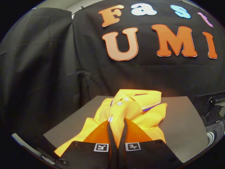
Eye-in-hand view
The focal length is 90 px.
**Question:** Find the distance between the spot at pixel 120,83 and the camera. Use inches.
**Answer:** about 30.7 inches

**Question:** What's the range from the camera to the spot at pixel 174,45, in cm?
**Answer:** about 46.5 centimeters

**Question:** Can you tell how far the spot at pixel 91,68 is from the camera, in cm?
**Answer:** about 79.9 centimeters

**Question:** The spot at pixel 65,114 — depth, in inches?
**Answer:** about 25.6 inches

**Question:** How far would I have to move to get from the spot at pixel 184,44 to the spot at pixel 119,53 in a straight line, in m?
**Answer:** about 0.575 meters

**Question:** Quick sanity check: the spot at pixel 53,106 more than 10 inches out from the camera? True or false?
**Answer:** true

